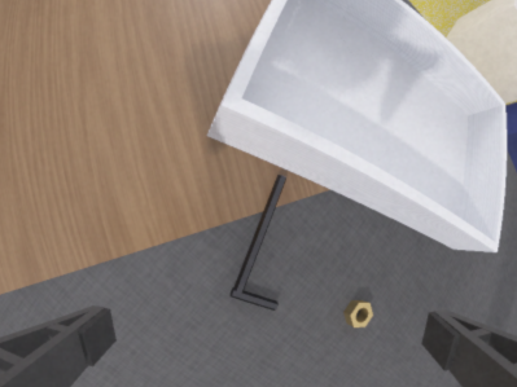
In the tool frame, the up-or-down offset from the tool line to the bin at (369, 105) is 10.8 centimetres up.
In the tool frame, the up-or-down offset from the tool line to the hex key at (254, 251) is 0.1 centimetres up.
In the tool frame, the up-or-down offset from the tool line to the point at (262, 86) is 11.1 centimetres up.
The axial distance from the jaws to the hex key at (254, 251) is 9.9 centimetres.
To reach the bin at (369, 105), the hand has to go right.
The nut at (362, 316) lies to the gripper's right.
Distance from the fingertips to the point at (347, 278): 14.3 centimetres.
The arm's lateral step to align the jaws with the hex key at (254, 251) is 1.0 centimetres to the left.
